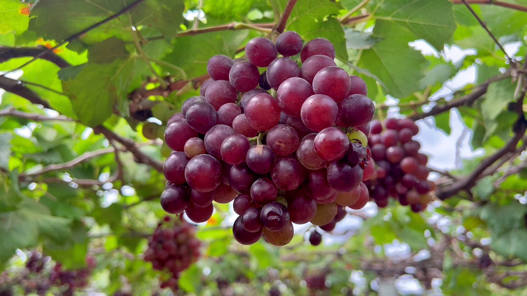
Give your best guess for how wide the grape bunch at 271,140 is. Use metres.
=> 0.145 metres
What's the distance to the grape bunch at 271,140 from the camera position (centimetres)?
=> 26.2 centimetres
